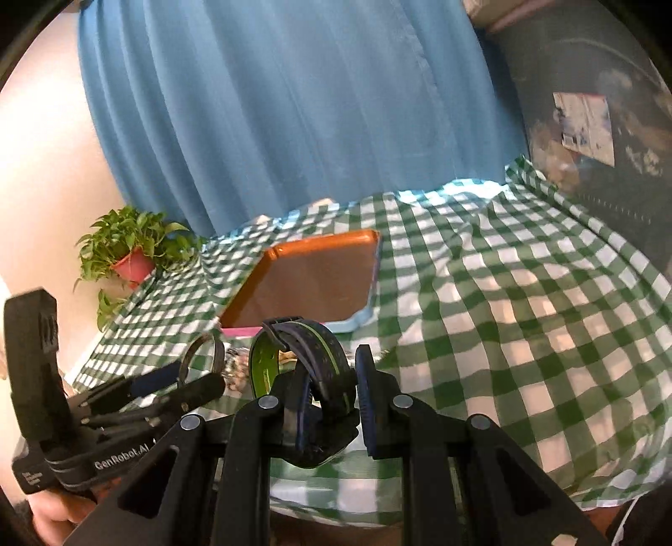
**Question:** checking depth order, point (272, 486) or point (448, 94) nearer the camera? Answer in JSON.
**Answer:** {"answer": "point (272, 486)"}

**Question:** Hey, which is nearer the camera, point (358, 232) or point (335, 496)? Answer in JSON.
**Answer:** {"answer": "point (335, 496)"}

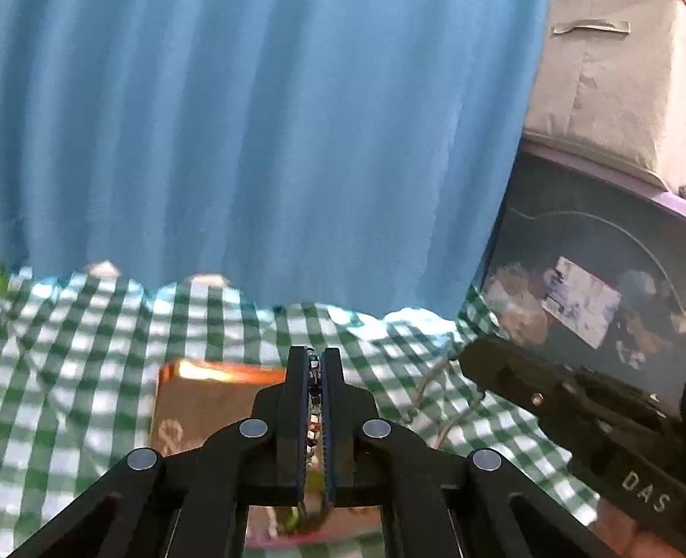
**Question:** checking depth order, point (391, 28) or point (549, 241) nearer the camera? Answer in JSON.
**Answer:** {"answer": "point (391, 28)"}

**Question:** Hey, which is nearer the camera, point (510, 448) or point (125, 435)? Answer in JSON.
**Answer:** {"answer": "point (125, 435)"}

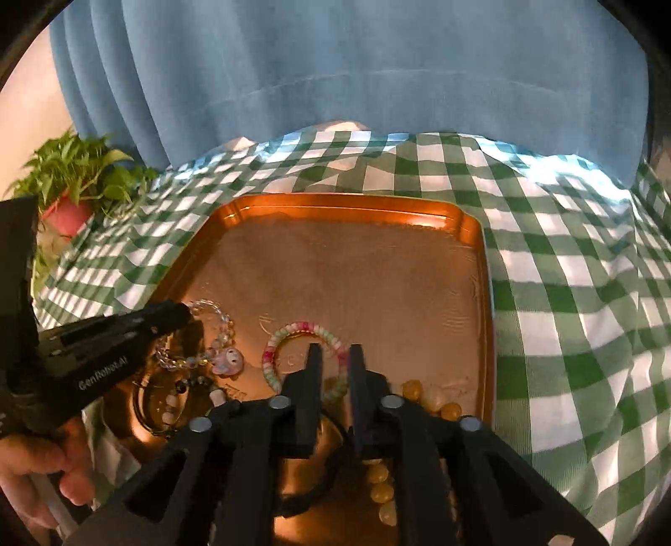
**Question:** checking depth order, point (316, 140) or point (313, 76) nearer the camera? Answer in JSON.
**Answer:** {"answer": "point (313, 76)"}

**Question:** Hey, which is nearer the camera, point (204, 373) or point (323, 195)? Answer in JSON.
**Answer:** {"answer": "point (204, 373)"}

